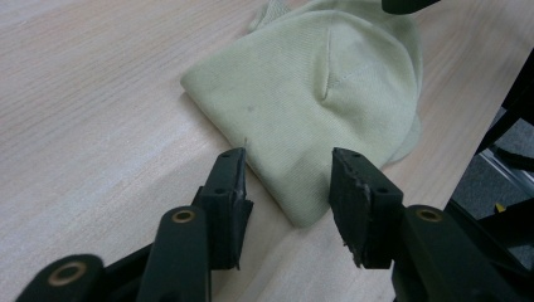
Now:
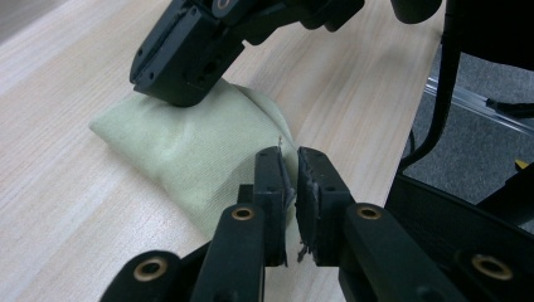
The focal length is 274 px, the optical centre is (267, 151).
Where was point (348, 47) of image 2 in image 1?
[453, 34]
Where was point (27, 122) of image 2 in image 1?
[182, 0]
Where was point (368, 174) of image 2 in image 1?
[456, 141]
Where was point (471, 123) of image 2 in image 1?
hidden
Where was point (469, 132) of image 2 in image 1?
hidden
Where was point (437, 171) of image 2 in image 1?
hidden
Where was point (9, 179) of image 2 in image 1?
[167, 44]
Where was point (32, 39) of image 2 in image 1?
out of view
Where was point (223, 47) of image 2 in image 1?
moved
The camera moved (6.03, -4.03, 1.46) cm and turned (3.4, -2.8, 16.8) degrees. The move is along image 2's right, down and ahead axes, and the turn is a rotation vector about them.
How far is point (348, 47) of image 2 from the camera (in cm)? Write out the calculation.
Match in image 1: (453, 34)
Lens distortion: small
Corrected for the turn = (453, 34) rotated by (-3.4, 2.8, -16.8) degrees = (427, -1)
Shift in x = 427 − 348 = 79 px
Pixels from centre = 427 − 267 = 160 px
Depth = (focal length × move right − pixels from centre × move ahead) / shift = (274 × 6.03 − 160 × 1.46) / 79 = (1652.22 − 233.6) / 79 = 1418.62 / 79 = 18.0 cm
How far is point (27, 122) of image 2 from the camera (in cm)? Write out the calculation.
Match in image 1: (182, 0)
Lens distortion: small
Corrected for the turn = (182, 0) rotated by (-3.4, 2.8, -16.8) degrees = (163, 50)
Shift in x = 163 − 27 = 136 px
Pixels from centre = 163 − 267 = -104 px
Depth = (focal length × move right − pixels from centre × move ahead) / shift = (274 × 6.03 − (-104) × 1.46) / 136 = (1652.22 − (-151.84)) / 136 = 1804.06 / 136 = 13.3 cm
